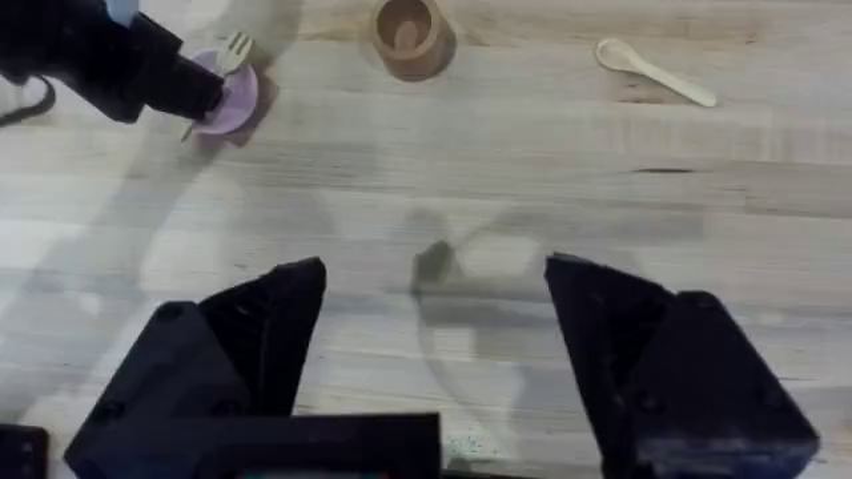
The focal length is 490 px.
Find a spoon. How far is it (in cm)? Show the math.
Location: (655, 72)
Opposite edges: (596, 45), (715, 105)
Size in pixels = √((715 - 596)² + (105 - 45)²) = 133 px
Real size ≈ 11.3 cm
Distance from the camera = focal length · real size / size in pixels = 490 · 11.3 / 133 = 41.6 cm
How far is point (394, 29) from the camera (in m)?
0.406
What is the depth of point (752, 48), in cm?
41.8
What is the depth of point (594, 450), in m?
0.424
